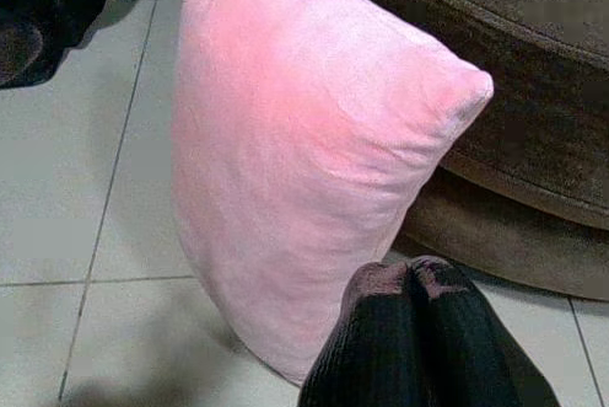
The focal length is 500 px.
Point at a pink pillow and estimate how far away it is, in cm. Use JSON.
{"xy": [322, 108], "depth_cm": 27.9}
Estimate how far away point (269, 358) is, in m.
0.48
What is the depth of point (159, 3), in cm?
88.2
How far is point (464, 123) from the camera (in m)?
0.26
